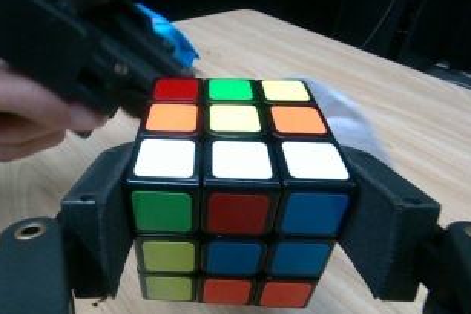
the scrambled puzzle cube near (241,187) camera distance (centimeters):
7
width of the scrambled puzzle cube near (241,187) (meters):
0.05
